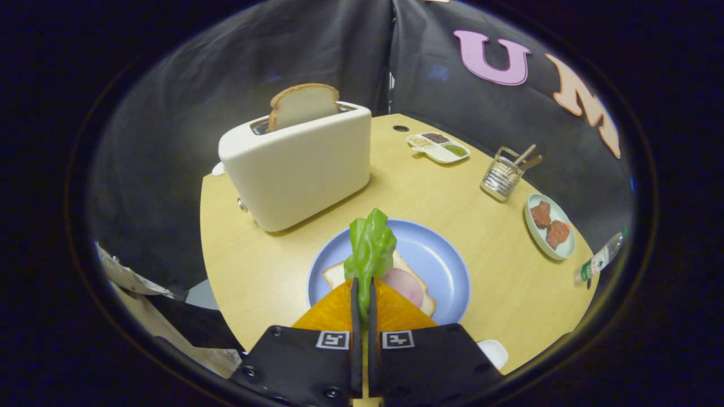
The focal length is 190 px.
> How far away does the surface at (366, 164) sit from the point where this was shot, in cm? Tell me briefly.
It's about 29.2 centimeters away.
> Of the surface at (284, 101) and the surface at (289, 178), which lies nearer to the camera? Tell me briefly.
the surface at (284, 101)
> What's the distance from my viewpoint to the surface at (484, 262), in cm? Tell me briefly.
About 25.1 centimeters from the camera.
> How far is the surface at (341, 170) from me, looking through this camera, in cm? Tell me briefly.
Somewhere near 26.0 centimeters.
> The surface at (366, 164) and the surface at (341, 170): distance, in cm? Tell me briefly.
My estimate is 5.0 centimeters.
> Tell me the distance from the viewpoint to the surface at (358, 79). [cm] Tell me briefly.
I'd say 59.3 centimeters.
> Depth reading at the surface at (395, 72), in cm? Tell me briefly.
Approximately 61.2 centimeters.
